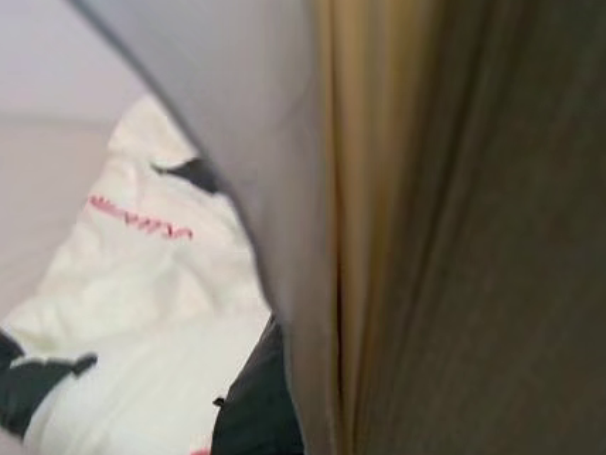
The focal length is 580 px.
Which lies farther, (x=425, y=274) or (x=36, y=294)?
(x=36, y=294)

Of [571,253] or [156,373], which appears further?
[156,373]

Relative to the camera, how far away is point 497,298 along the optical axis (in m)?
0.06

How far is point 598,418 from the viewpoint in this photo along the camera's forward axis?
5.9 centimetres

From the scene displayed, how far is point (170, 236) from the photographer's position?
0.54 meters

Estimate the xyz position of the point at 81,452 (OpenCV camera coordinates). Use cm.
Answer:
(-13.2, 13.4, 34.6)

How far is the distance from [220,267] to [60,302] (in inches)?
5.17

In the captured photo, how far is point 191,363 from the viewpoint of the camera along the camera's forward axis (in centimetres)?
37.3

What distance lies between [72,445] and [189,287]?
0.16m

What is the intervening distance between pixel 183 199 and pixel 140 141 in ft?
0.43

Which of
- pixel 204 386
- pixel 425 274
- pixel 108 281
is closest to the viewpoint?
pixel 425 274

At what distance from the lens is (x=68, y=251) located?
53.5cm

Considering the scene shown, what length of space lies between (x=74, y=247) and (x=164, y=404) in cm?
24.0

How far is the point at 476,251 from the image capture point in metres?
0.05

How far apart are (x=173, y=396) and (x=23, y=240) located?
0.35m

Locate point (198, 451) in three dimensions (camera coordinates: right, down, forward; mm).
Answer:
(-60, 129, 336)

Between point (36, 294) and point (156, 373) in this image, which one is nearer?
point (156, 373)

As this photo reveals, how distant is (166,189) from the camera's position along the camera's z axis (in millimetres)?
612

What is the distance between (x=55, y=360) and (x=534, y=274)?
0.40 metres

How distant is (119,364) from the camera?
373mm

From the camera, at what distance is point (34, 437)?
0.37 metres

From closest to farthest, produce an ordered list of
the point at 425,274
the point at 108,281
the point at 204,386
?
1. the point at 425,274
2. the point at 204,386
3. the point at 108,281

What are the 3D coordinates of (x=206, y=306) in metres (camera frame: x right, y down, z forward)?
(-0.077, 0.063, 0.459)
